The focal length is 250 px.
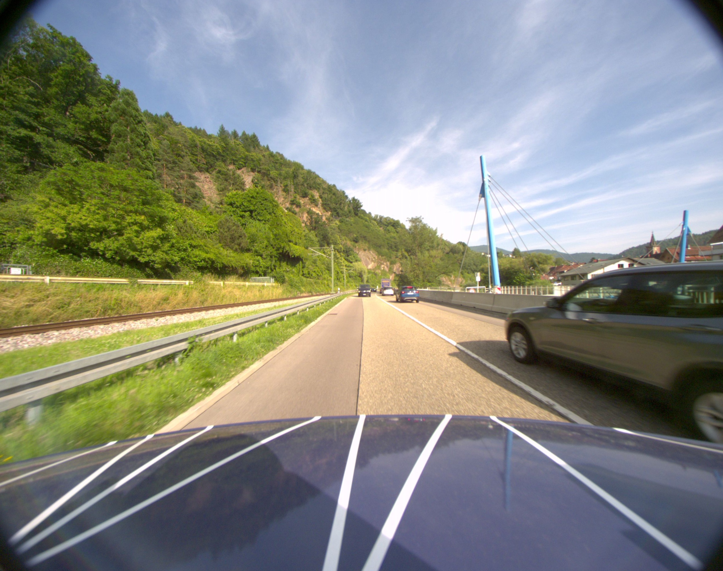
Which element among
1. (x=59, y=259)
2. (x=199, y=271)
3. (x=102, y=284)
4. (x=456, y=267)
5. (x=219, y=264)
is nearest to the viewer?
(x=102, y=284)

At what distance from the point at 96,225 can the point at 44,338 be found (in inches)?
499

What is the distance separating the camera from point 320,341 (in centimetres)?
794

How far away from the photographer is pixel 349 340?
7.99 meters

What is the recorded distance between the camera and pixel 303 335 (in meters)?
8.42

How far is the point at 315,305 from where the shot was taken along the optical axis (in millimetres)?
16593

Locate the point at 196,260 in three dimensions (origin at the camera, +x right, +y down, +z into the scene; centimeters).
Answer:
(-1629, -269, 2484)

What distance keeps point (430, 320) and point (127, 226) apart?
74.2 feet

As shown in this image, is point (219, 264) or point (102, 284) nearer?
point (102, 284)

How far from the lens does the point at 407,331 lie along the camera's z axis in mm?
9370

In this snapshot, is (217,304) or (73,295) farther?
(217,304)

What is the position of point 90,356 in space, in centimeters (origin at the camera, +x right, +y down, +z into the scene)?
(-601, 150, 560)

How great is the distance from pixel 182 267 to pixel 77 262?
744 centimetres

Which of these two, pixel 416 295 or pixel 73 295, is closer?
pixel 73 295

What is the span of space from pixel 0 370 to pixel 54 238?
1650cm

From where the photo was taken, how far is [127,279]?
750 inches

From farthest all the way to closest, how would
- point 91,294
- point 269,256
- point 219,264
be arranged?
1. point 269,256
2. point 219,264
3. point 91,294

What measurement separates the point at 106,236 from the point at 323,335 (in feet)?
66.6

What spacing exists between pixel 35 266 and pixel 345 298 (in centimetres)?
2401

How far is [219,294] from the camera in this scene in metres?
22.1

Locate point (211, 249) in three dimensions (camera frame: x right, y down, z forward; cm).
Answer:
(-1648, -425, 2769)

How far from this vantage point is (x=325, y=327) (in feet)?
34.8

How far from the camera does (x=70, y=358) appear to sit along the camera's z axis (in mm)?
5473
